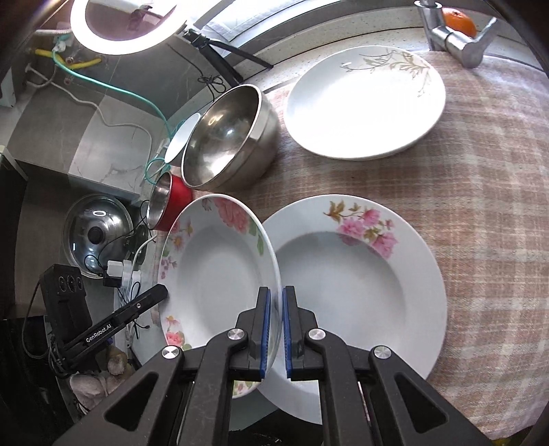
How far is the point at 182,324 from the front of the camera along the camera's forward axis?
20.6 centimetres

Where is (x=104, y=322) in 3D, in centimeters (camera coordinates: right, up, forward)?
(-16.1, -7.9, 13.9)

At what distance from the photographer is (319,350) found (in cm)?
7.2

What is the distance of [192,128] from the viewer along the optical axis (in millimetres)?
353

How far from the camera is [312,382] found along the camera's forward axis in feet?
0.515

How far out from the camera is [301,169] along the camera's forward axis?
0.723 ft

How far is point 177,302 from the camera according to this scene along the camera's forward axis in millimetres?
215

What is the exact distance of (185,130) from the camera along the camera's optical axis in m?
0.360

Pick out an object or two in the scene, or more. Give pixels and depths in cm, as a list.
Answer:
- matching plate (360, 285): 15.5 cm

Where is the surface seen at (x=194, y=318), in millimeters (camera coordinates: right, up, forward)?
(-88, -86, 205)

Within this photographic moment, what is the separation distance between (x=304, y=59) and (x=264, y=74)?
109mm

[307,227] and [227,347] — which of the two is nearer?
[227,347]

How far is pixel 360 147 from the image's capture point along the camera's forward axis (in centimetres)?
18.3

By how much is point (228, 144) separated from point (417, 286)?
10.37 inches

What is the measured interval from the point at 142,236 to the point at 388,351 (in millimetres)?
709

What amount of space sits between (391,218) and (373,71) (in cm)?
20.2

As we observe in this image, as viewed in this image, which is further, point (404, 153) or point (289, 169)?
point (289, 169)

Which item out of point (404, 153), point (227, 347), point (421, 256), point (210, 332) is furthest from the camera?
point (210, 332)
